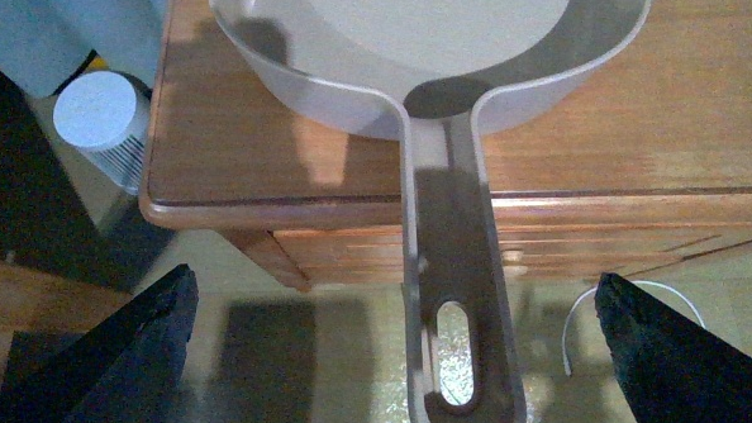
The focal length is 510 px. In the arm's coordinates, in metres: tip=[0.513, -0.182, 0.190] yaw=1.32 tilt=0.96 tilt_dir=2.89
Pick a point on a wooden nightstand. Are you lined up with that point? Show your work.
Wooden nightstand: at (632, 180)
Going straight down, the gripper lands at: (347, 395)
Error right in the image ≈ 0.137 m
Error up in the image ≈ 0.087 m
Image right, in the arm's axes = (cos(yaw), sin(yaw)) = (cos(1.32), sin(1.32)) = (0.248, 0.969)
Image up, in the arm's axes = (-sin(yaw), cos(yaw)) = (-0.969, 0.248)
Move = error right × image right + error up × image up = 0.137 × (0.248, 0.969) + 0.087 × (-0.969, 0.248) = (-0.050, 0.154) m
Goal = tip + move = (0.513, -0.182) + (-0.050, 0.154) = (0.463, -0.028) m
Distance to move = √((-0.050)² + 0.154²) = 0.162 m
Lined up (within 0.02 m)? 0.162 ≥ 0.02, so no
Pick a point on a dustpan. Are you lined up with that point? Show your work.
Dustpan: at (432, 34)
Going straight down, the gripper lands at: (347, 395)
Error right in the image ≈ 0.039 m
Error up in the image ≈ 0.176 m
Image right, in the arm's axes = (cos(yaw), sin(yaw)) = (cos(1.32), sin(1.32)) = (0.248, 0.969)
Image up, in the arm's axes = (-sin(yaw), cos(yaw)) = (-0.969, 0.248)
Move = error right × image right + error up × image up = 0.039 × (0.248, 0.969) + 0.176 × (-0.969, 0.248) = (-0.161, 0.081) m
Goal = tip + move = (0.513, -0.182) + (-0.161, 0.081) = (0.352, -0.101) m
Distance to move = √((-0.161)² + 0.081²) = 0.180 m
Lined up (within 0.02 m)? 0.180 ≥ 0.02, so no
